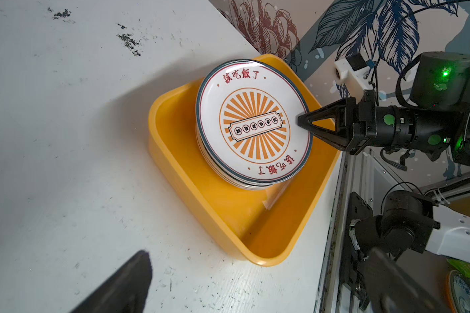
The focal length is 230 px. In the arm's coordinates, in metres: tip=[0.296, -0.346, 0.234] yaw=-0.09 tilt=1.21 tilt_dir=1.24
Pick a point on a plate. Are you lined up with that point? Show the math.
Plate: pixel (251, 103)
Where the gripper would land, going straight down: (145, 299)
Error right in the image: about 0.074 m
Error up in the image: about 0.235 m
Image right, in the arm's axes = (cos(yaw), sin(yaw)) = (cos(-0.09), sin(-0.09)) = (0.996, -0.090)
Image up, in the arm's axes = (-sin(yaw), cos(yaw)) = (0.090, 0.996)
Move = error right * image right + error up * image up = 0.074 * (0.996, -0.090) + 0.235 * (0.090, 0.996) = (0.095, 0.227) m
New position = tip + move = (0.296, -0.346) + (0.095, 0.227) = (0.391, -0.119) m
Length of the move = sqrt(0.095^2 + 0.227^2) = 0.246 m
Lined up (within 0.02 m)? 0.246 >= 0.02, so no
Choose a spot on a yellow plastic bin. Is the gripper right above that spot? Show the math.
Yellow plastic bin: pixel (253, 221)
Where the gripper would land, going straight down: (145, 299)
Error right in the image: about 0.133 m
Error up in the image: about 0.097 m
Image right, in the arm's axes = (cos(yaw), sin(yaw)) = (cos(-0.09), sin(-0.09)) = (0.996, -0.090)
Image up, in the arm's axes = (-sin(yaw), cos(yaw)) = (0.090, 0.996)
Move = error right * image right + error up * image up = 0.133 * (0.996, -0.090) + 0.097 * (0.090, 0.996) = (0.141, 0.085) m
New position = tip + move = (0.296, -0.346) + (0.141, 0.085) = (0.437, -0.261) m
Length of the move = sqrt(0.141^2 + 0.085^2) = 0.165 m
Lined up (within 0.02 m)? 0.165 >= 0.02, so no
